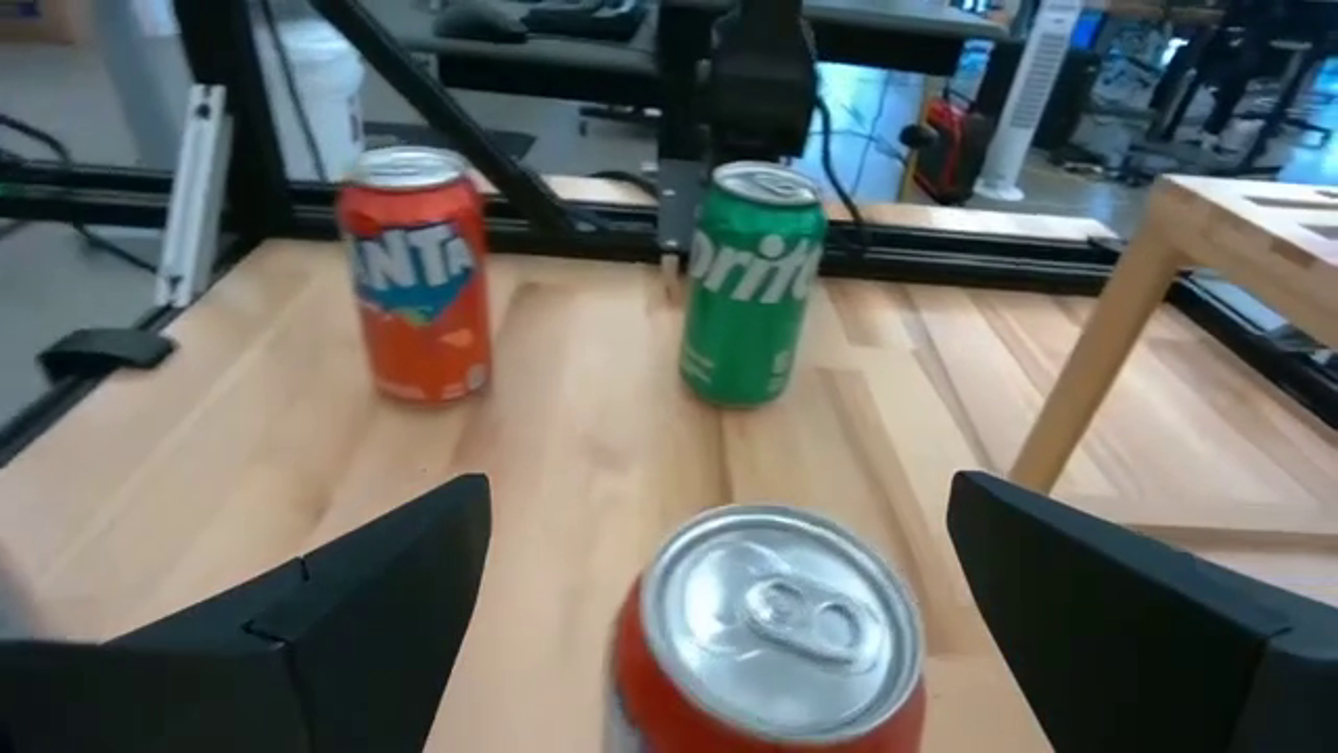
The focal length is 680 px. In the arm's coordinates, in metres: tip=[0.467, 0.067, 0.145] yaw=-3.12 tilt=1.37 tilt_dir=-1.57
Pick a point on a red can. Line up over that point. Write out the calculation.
Red can: at (772, 626)
Spot straight below the gripper: (706, 628)
Error right in the picture ≈ 0.012 m
Error up in the picture ≈ 0.001 m
Picture right, in the arm's axes = (cos(yaw), sin(yaw)) = (cos(-3.12), sin(-3.12)) = (-1.000, -0.022)
Picture up, in the arm's axes = (-sin(yaw), cos(yaw)) = (0.022, -1.000)
Move = error right × picture right + error up × picture up = 0.012 × (-1.000, -0.022) + 0.001 × (0.022, -1.000) = (-0.012, -0.001) m
New position = tip + move = (0.467, 0.067) + (-0.012, -0.001) = (0.455, 0.066) m
Length of the move = √((-0.012)² + (-0.001)²) = 0.012 m
Lined up to begin with (within 0.02 m)? 0.012 < 0.02, so yes
